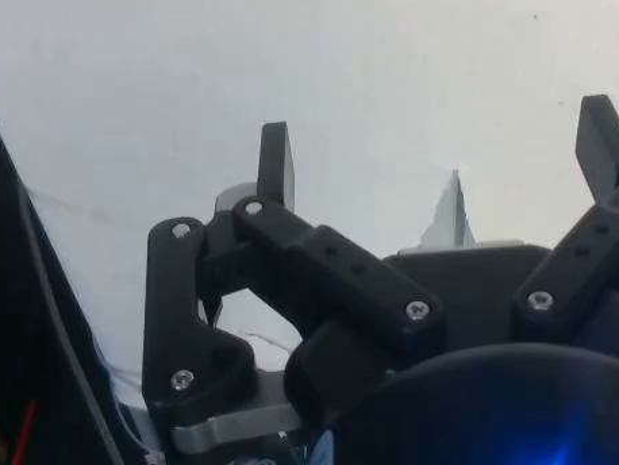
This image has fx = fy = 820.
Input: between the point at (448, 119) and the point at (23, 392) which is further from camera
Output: the point at (23, 392)
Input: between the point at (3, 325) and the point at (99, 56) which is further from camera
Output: the point at (3, 325)
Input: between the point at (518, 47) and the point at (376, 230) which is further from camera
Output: the point at (376, 230)
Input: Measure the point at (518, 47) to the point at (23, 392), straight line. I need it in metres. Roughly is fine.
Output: approximately 1.15 metres
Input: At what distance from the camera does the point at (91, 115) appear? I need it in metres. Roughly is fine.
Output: approximately 0.67 metres
